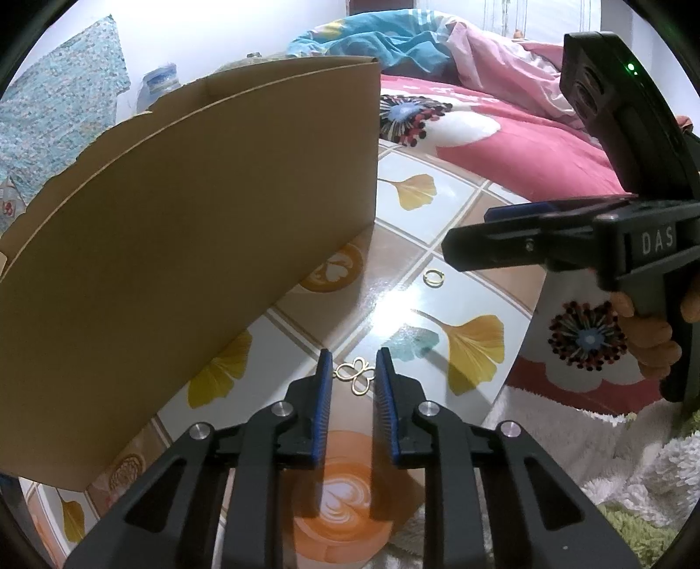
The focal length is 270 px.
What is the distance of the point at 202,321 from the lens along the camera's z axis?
110mm

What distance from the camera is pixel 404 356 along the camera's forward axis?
12.9cm

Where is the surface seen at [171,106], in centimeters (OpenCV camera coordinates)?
(-17.4, -18.2, 16.9)

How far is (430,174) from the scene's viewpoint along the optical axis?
0.701 ft

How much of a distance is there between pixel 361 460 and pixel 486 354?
8.3 centimetres

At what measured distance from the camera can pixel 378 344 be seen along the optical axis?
13.4 centimetres

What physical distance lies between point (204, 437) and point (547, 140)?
41.1cm

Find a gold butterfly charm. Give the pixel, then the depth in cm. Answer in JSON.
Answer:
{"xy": [355, 375], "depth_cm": 12.5}

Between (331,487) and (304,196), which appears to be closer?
(331,487)

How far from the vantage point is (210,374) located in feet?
0.412

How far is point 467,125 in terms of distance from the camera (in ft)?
0.811

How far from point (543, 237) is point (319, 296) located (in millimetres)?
117

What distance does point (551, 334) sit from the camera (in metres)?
0.291

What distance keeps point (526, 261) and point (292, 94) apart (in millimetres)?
103

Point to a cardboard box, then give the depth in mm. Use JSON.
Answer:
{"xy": [188, 245], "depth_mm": 83}

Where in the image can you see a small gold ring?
(434, 277)

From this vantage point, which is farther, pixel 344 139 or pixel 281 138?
pixel 344 139

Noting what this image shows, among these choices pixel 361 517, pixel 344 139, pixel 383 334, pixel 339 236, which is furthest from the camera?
pixel 339 236

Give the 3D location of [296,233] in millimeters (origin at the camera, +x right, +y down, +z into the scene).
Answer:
(-27, -30, 130)

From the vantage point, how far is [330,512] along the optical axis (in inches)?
3.46
